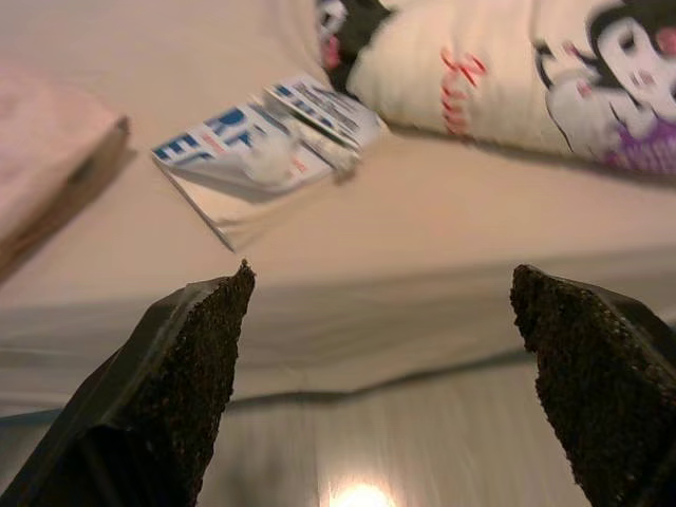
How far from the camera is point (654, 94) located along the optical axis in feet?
1.267

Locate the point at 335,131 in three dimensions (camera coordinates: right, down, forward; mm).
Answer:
(-6, -121, 436)

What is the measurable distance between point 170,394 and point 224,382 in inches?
1.05

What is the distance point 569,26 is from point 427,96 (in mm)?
149

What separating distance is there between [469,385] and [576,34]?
588 mm

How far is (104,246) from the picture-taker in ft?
1.272

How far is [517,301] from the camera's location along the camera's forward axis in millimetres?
110

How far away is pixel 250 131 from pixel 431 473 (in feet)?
1.935

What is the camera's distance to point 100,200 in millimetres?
410

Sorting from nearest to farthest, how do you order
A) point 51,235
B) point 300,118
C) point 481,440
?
point 51,235, point 300,118, point 481,440

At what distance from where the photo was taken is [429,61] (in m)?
0.412

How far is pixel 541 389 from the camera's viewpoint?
0.094m

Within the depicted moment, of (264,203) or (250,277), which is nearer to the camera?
(250,277)

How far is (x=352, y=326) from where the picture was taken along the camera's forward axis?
17.82 inches

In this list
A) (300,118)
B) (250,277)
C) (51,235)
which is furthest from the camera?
(300,118)

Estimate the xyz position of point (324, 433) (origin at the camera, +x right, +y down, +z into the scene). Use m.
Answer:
(-0.028, 0.306, 0.712)

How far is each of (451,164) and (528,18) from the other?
15.8cm

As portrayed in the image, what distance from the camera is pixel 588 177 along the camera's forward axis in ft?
1.449

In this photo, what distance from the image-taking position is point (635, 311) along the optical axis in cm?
7.3

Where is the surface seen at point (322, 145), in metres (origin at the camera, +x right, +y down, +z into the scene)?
(-0.018, -0.103, 0.422)

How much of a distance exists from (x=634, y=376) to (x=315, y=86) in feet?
1.560

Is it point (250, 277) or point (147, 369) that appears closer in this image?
point (147, 369)
